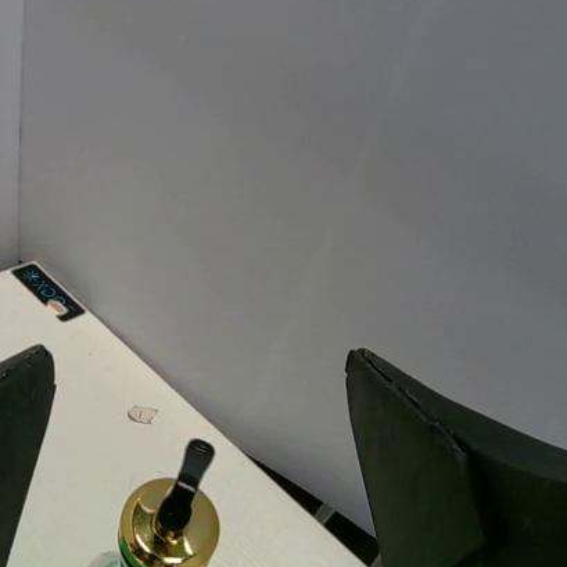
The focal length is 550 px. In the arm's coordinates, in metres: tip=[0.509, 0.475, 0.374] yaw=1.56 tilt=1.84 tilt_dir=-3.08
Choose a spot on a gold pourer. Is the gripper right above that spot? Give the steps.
Gold pourer: pixel (171, 523)
Spot straight below the gripper: (158, 491)
Offset right in the picture ≈ 0.004 m
Offset up in the picture ≈ -0.017 m
Picture right, in the arm's axes = (cos(yaw), sin(yaw)) = (cos(1.56), sin(1.56)) = (0.011, 1.000)
Picture up, in the arm's axes = (-sin(yaw), cos(yaw)) = (-1.000, 0.011)
Move = offset right · picture right + offset up · picture up = 0.004 · (0.011, 1.000) + (-0.017) · (-1.000, 0.011) = (0.017, 0.004) m
New position = tip + move = (0.509, 0.475) + (0.017, 0.004) = (0.526, 0.479) m
Length of the move = √(0.017² + 0.004²) = 0.017 m
Lined up (within 0.02 m)? 0.017 < 0.02, so yes
